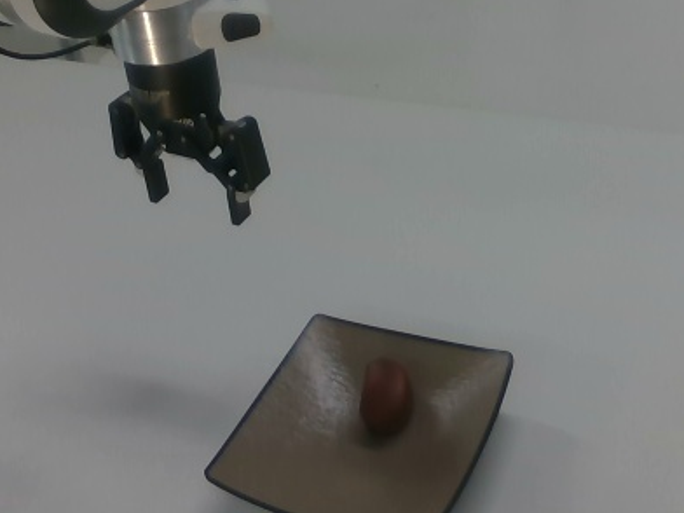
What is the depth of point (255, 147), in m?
0.89
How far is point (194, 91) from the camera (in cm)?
86.2
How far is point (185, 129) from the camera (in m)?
0.90
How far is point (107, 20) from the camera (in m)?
0.74
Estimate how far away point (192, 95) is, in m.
0.86
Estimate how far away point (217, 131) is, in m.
0.89
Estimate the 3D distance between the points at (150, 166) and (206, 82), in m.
0.13
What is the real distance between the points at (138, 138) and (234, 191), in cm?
12.0
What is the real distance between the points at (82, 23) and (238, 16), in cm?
14.6
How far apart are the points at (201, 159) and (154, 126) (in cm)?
5.4
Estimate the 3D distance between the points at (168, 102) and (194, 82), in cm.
2.6
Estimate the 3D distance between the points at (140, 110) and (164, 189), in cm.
12.6
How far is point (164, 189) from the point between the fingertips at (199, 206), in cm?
4.4
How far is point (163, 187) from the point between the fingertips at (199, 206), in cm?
4.4
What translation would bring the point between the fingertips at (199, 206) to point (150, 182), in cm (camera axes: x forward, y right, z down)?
0.1, -4.4, -2.2
